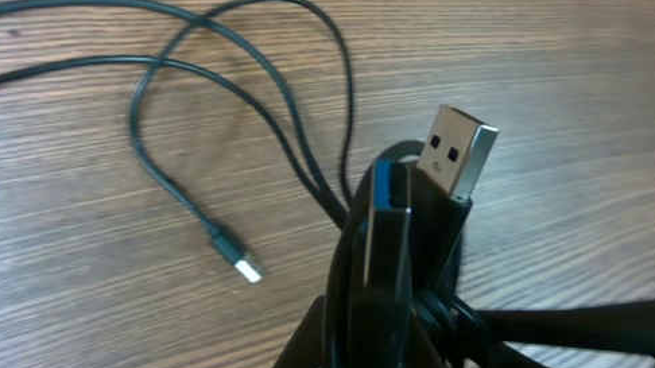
A straight line from the surface at x=64, y=333 to the silver USB-A plug at x=460, y=154 would be 18 centimeters long.
The vector from the surface at x=476, y=258 to the tiny light-tipped plug at x=244, y=270 has a length of 14 centimeters.
The vector from the surface at x=543, y=18 to the surface at x=551, y=11 has a length of 1 centimeter.
Relative to the camera, the tiny light-tipped plug at x=244, y=270 sits at a depth of 22 centimeters.
